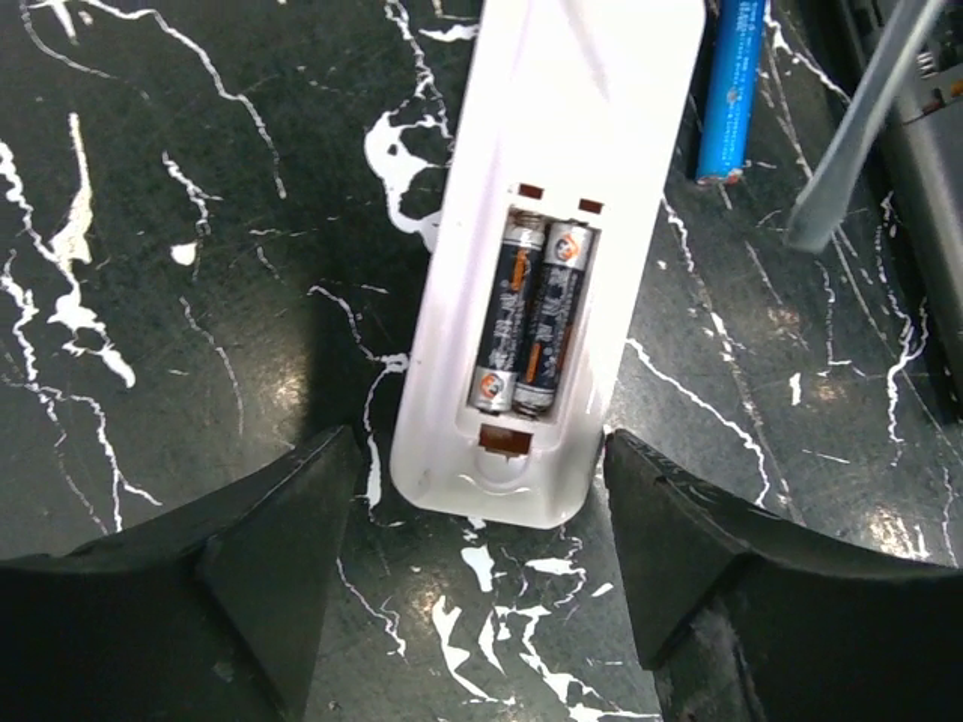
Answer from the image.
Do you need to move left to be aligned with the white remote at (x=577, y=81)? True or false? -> false
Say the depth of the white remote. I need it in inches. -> The white remote lies at roughly 5.0 inches from the camera.
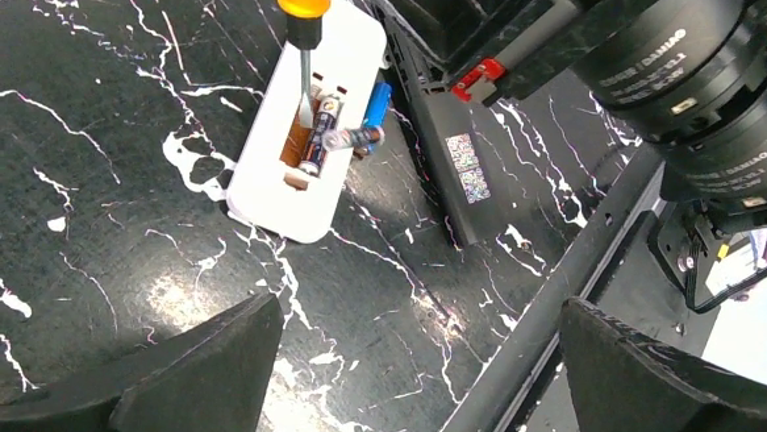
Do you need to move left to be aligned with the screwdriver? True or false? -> true
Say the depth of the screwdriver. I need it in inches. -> The screwdriver lies at roughly 7.3 inches from the camera.
